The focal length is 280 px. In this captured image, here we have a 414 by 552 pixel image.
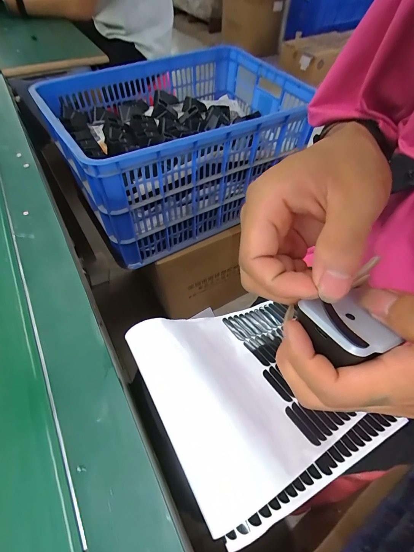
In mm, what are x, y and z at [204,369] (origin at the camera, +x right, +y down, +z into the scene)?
(-2, 84, 249)

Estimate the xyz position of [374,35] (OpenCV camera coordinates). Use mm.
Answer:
(153, -219, 253)

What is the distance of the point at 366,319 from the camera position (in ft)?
0.505

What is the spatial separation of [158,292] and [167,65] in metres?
0.701

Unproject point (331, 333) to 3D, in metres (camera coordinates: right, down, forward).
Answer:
(0.062, 0.029, 0.139)

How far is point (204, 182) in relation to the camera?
63.8cm

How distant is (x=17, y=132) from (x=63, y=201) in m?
0.572

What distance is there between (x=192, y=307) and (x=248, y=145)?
1.792ft

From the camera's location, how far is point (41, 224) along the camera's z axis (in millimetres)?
347

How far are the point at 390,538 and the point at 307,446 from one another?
44.3 cm

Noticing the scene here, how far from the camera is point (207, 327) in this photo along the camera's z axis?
1.024 ft

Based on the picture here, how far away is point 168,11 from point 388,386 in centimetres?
149.4

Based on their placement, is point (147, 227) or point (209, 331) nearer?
point (209, 331)

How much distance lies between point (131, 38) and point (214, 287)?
41.34 inches

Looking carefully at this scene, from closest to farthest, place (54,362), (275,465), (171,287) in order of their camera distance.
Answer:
(275,465) < (54,362) < (171,287)

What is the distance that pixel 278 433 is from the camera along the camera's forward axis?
0.224 metres

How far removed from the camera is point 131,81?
761 millimetres

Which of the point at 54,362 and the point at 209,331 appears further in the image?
the point at 209,331

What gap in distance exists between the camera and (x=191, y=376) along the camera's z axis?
24.0 cm

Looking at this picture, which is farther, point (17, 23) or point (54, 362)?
point (17, 23)

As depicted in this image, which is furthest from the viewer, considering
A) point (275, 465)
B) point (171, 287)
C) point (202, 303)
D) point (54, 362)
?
point (202, 303)

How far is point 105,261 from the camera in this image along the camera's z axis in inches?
47.14

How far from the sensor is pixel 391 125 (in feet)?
0.934
